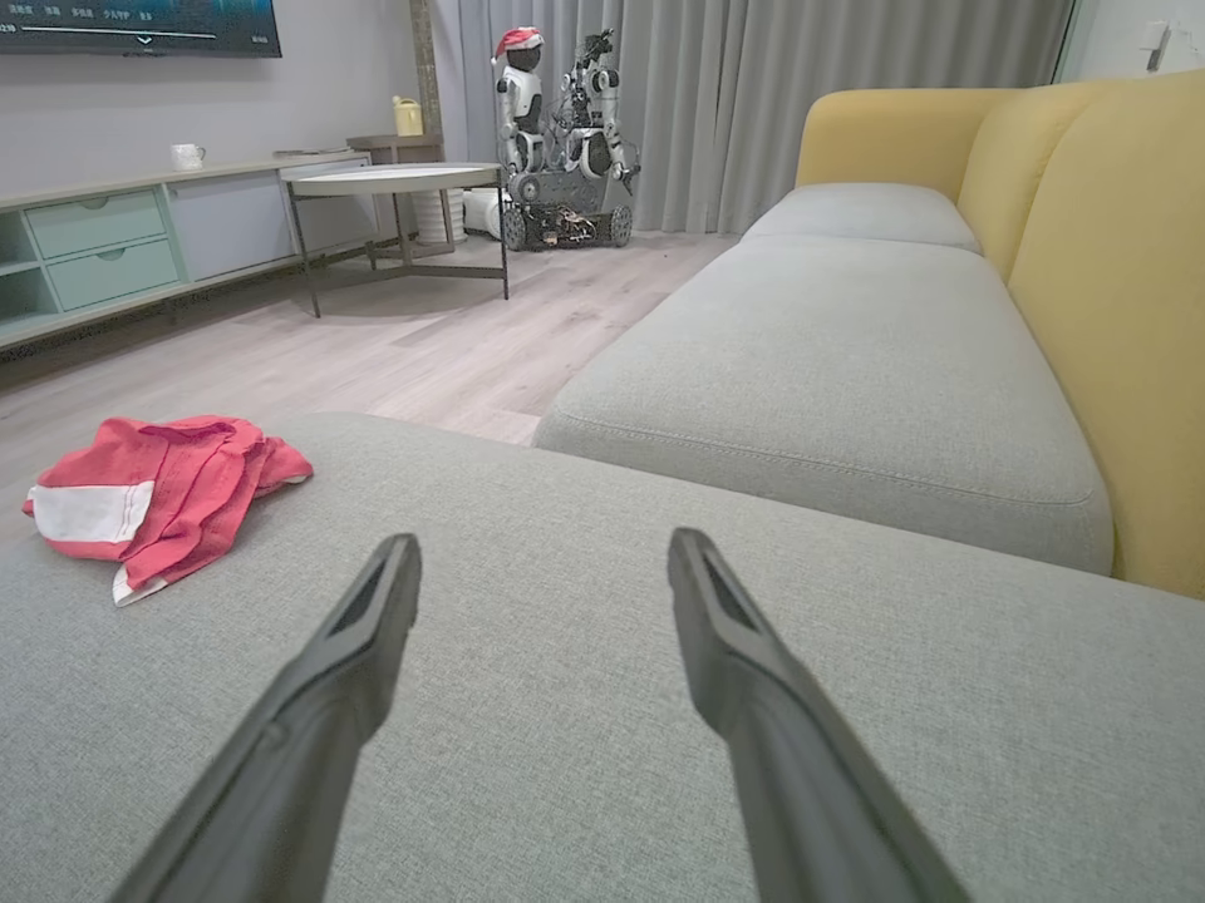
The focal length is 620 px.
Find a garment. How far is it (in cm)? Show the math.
Location: (141, 499)
Endpoints: (80, 557), (244, 421)
Size in the image = sqrt((244 - 80)**2 + (557 - 421)**2) = 213 px
Physical size ~ 14.4 cm
Distance = focal length * physical size / size in the image = 620 * 14.4 / 213 = 41.9 cm
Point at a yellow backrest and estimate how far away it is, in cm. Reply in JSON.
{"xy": [1028, 121], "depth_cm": 135.2}
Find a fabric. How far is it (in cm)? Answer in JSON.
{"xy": [827, 384], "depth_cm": 65.3}
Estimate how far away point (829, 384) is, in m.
0.652
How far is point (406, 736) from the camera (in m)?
0.280
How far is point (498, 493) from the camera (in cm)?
46.3
